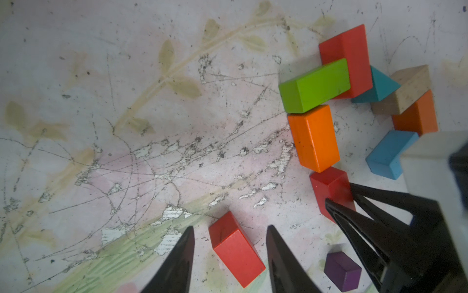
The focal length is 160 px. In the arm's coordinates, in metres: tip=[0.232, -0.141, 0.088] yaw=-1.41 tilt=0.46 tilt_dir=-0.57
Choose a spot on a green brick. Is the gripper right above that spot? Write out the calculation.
Green brick: pixel (316, 87)
Where the gripper would land: (207, 186)
Gap right in the picture ≈ 0.099 m
Gap up in the picture ≈ 0.090 m
Picture right, in the arm's axes = (cos(yaw), sin(yaw)) = (cos(-1.41), sin(-1.41)) = (0.160, -0.987)
Picture up, in the arm's axes = (-sin(yaw), cos(yaw)) = (0.987, 0.160)
Move = gap right × picture right + gap up × picture up = 0.099 × (0.160, -0.987) + 0.090 × (0.987, 0.160) = (0.105, -0.083) m
Goal = tip + move = (0.232, -0.141) + (0.105, -0.083) = (0.337, -0.224) m
Distance to move = √(0.105² + (-0.083)²) = 0.134 m
Lined up (within 0.02 m)? 0.134 ≥ 0.02, so no
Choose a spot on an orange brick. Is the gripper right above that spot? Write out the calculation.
Orange brick: pixel (312, 130)
Where the gripper would land: (207, 186)
Gap right in the picture ≈ 0.099 m
Gap up in the picture ≈ 0.052 m
Picture right, in the arm's axes = (cos(yaw), sin(yaw)) = (cos(-1.41), sin(-1.41)) = (0.160, -0.987)
Picture up, in the arm's axes = (-sin(yaw), cos(yaw)) = (0.987, 0.160)
Move = gap right × picture right + gap up × picture up = 0.099 × (0.160, -0.987) + 0.052 × (0.987, 0.160) = (0.067, -0.089) m
Goal = tip + move = (0.232, -0.141) + (0.067, -0.089) = (0.299, -0.230) m
Distance to move = √(0.067² + (-0.089)²) = 0.111 m
Lined up (within 0.02 m)? 0.111 ≥ 0.02, so no
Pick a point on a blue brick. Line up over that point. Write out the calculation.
Blue brick: pixel (382, 160)
Where the gripper would land: (207, 186)
Gap right in the picture ≈ 0.226 m
Gap up in the picture ≈ 0.012 m
Picture right, in the arm's axes = (cos(yaw), sin(yaw)) = (cos(-1.41), sin(-1.41)) = (0.160, -0.987)
Picture up, in the arm's axes = (-sin(yaw), cos(yaw)) = (0.987, 0.160)
Move = gap right × picture right + gap up × picture up = 0.226 × (0.160, -0.987) + 0.012 × (0.987, 0.160) = (0.048, -0.221) m
Goal = tip + move = (0.232, -0.141) + (0.048, -0.221) = (0.280, -0.362) m
Distance to move = √(0.048² + (-0.221)²) = 0.226 m
Lined up already (within 0.02 m)? 0.226 ≥ 0.02, so no
